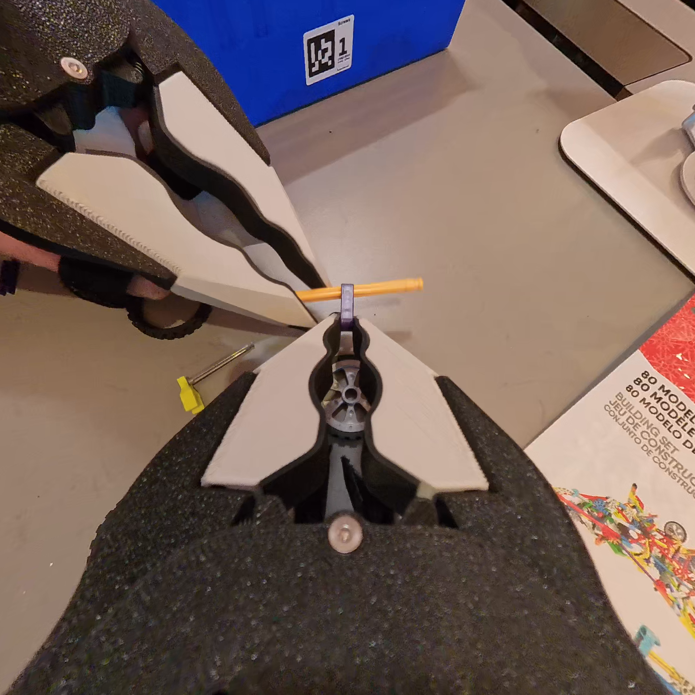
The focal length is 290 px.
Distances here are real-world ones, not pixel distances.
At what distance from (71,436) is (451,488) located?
184 mm

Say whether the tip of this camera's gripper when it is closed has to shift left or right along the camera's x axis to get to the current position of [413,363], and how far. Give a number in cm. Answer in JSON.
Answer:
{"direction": "right", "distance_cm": 2.2}

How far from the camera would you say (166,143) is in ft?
0.34

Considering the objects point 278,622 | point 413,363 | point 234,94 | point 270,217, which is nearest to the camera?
point 278,622

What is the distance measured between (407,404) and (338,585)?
48 millimetres

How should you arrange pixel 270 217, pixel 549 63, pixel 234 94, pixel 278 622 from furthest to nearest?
pixel 549 63, pixel 234 94, pixel 270 217, pixel 278 622

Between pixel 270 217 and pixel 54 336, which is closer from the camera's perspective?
pixel 270 217

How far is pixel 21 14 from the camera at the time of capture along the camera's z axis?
0.08m

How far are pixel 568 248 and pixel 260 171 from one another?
0.20 m

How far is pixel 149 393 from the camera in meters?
0.16

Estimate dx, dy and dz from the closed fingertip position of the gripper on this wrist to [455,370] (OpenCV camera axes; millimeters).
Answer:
(62, 28, 15)

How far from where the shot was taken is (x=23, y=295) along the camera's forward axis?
17.1cm

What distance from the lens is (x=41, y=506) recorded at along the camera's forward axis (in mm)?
138

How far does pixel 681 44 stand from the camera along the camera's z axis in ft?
0.92

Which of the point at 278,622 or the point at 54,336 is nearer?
the point at 278,622

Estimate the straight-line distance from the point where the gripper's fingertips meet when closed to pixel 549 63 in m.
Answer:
0.32

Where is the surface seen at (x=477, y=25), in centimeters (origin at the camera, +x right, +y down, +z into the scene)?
(12.3, -30.6, 27.7)

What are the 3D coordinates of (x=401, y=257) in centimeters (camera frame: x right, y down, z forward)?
(3.5, -5.9, 19.1)

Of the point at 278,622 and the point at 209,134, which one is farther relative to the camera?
the point at 209,134

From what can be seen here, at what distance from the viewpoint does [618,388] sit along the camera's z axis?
16.3 centimetres

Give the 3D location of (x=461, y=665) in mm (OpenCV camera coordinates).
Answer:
(15, 42, 38)

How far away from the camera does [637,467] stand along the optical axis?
151mm

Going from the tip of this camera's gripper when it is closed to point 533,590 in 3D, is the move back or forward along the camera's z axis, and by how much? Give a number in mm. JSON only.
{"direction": "back", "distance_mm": 108}

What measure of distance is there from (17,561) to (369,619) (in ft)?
0.60

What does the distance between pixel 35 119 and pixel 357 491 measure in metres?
0.18

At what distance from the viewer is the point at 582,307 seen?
7.23 inches

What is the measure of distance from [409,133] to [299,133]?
86 millimetres
